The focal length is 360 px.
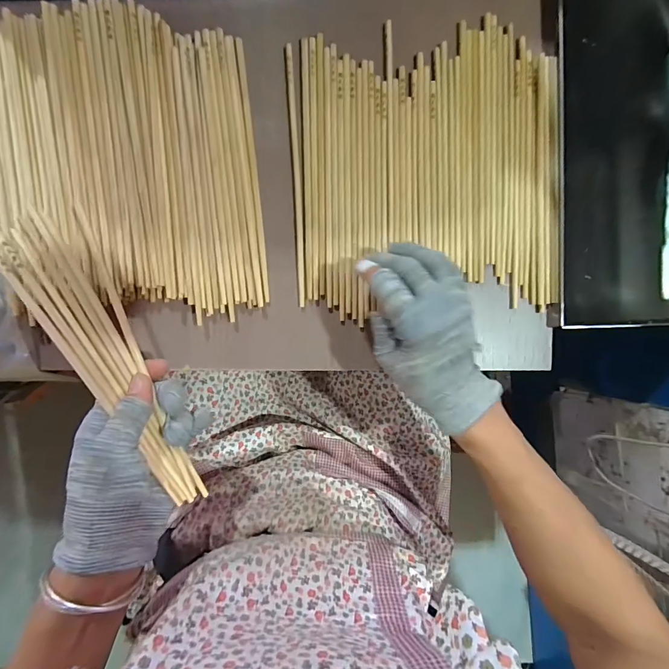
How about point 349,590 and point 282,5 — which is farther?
point 282,5

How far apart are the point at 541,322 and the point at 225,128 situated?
0.35m

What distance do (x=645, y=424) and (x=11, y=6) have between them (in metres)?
0.76

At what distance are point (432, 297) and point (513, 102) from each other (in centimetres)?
24.1

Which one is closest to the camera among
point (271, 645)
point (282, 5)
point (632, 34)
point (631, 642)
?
point (271, 645)

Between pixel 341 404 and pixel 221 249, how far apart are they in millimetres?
227

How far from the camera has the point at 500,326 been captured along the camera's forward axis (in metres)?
0.36

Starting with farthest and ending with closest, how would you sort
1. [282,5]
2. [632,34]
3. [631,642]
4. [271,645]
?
[632,34]
[282,5]
[631,642]
[271,645]

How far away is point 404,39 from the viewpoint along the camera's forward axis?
0.34 meters

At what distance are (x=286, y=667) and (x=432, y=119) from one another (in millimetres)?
421

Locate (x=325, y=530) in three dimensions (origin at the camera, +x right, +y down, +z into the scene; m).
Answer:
(-0.008, 0.182, 0.335)

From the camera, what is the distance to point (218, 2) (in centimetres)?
32.6

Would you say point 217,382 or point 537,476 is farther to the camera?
point 217,382

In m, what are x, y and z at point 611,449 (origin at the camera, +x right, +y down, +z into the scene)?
(0.383, 0.159, 0.499)

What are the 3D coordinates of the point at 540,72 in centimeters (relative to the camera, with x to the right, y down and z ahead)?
(20.0, -25.6, 35.2)

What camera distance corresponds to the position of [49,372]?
327 millimetres

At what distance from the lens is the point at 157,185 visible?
312 millimetres

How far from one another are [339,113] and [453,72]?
0.12 metres

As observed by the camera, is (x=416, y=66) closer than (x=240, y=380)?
Yes

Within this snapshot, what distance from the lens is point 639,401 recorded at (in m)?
0.45

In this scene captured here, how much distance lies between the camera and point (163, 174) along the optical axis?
0.31 metres

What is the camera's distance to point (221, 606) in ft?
0.76

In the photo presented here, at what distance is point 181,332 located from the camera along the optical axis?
332mm
